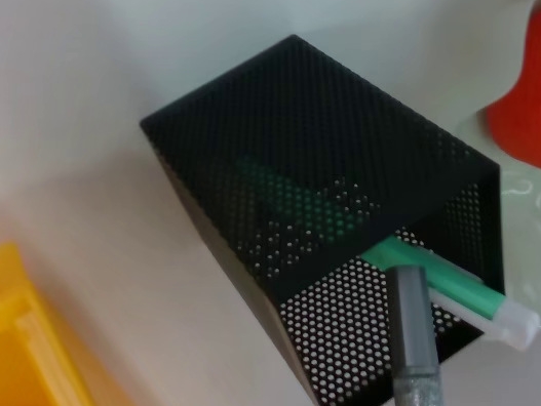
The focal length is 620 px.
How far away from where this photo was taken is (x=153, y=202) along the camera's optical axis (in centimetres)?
25.4

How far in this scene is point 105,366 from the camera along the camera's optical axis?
0.945ft

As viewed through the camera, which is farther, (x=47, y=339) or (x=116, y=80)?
(x=116, y=80)

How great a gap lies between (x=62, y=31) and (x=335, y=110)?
0.302ft

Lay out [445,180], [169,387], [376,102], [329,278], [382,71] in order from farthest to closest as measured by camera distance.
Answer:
[169,387]
[382,71]
[329,278]
[376,102]
[445,180]

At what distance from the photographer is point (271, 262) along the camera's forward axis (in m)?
0.16

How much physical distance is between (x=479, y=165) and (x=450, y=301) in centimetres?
5.9

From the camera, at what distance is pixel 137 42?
21.7 cm

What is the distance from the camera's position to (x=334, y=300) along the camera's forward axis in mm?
229

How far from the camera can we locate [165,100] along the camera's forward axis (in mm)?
233

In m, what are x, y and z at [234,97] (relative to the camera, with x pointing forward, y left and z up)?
(0.226, 0.013, 0.038)

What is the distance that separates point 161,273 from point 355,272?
0.295ft

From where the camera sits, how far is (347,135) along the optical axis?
0.19m

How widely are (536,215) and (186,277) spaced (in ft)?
0.70

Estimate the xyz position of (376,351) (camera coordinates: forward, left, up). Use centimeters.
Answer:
(21.3, -3.6, -5.0)

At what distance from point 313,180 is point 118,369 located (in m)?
0.16

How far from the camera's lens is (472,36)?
28.6cm

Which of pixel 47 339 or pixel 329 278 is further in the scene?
pixel 329 278

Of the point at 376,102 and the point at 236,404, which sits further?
the point at 236,404

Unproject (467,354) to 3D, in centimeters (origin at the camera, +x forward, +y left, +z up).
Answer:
(38.8, -12.2, -9.4)

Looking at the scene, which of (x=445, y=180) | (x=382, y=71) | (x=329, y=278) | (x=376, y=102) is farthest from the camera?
(x=382, y=71)

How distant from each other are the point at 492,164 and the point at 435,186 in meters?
0.02

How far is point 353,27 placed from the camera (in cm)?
25.6
